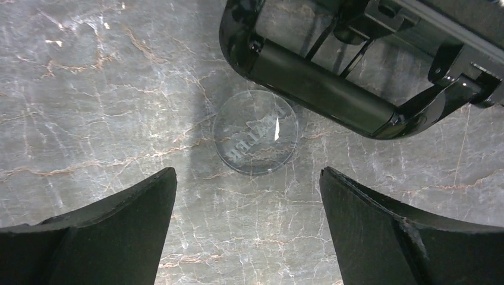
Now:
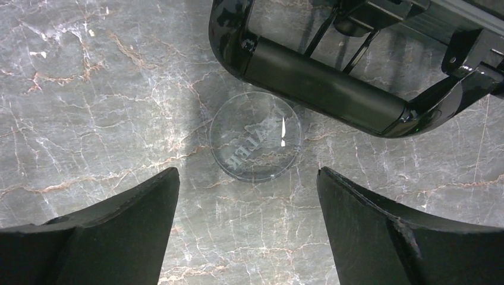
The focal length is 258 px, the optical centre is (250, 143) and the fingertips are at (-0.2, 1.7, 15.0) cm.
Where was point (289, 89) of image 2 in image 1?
[290, 90]
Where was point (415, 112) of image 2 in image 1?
[403, 116]
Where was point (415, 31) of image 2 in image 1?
[406, 43]
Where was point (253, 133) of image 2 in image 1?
[253, 128]
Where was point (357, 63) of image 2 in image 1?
[353, 68]
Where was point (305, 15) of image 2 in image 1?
[308, 22]
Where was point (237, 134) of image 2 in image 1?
[238, 129]
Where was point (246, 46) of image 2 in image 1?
[253, 47]
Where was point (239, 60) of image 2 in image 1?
[246, 59]
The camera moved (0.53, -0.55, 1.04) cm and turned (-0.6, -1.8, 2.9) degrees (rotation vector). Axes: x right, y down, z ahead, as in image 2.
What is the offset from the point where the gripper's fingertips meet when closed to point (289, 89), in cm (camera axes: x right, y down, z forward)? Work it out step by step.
Same point in image 1: (290, 90)
Lens distortion: small
With the camera's turn undone = (290, 90) rotated by (0.6, 1.8, -2.9) degrees = (296, 85)
Disparity in x = 296 - 289 = 7 px, too small to triangulate
Depth by eye: about 14.1 cm
Right of the camera = (x - centre x) * depth / focal length = (289 - 250) * 14.1 / 258 = 2.1 cm
Down from the camera = (y - centre y) * depth / focal length = (89 - 143) * 14.1 / 258 = -3.0 cm
Offset = (right, down, depth) - fingertips = (2.1, -3.0, 14.1) - (-0.2, 1.7, 15.0) = (2.3, -4.7, -0.9) cm
Between the fingers? no
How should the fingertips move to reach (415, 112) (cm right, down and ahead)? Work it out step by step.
Same point in image 1: (403, 116)
Lens distortion: small
With the camera's turn undone = (403, 116) rotated by (0.6, 1.8, -2.9) degrees = (413, 105)
Disparity in y = 105 - 112 = -7 px, too small to triangulate
Depth by eye: about 14.0 cm
Right of the camera = (x - centre x) * depth / focal length = (415 - 250) * 14.0 / 258 = 9.0 cm
Down from the camera = (y - centre y) * depth / focal length = (112 - 143) * 14.0 / 258 = -1.7 cm
Offset = (right, down, depth) - fingertips = (9.0, -1.7, 14.0) - (-0.2, 1.7, 15.0) = (9.2, -3.4, -1.0) cm
Between the fingers? no
